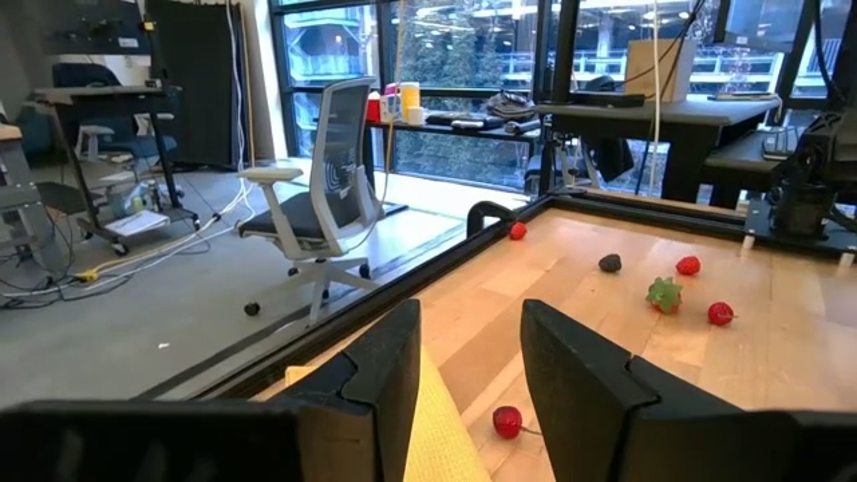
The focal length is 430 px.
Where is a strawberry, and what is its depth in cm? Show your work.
Location: (664, 292)
Edge pixels: (664, 279), (664, 312)
Size in pixels = 312 - 279 = 33 px
Real size ≈ 3.6 cm
Depth = focal length × real size / size in pixels = 430 × 3.6 / 33 = 46.9 cm
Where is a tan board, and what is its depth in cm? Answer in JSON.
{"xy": [769, 362], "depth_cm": 39.2}
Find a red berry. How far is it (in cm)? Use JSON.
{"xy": [506, 419], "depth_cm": 31.3}
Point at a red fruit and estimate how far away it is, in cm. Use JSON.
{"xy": [688, 267], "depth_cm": 54.5}
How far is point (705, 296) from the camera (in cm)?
50.5
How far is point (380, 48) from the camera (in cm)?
394.8
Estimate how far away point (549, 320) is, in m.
0.090
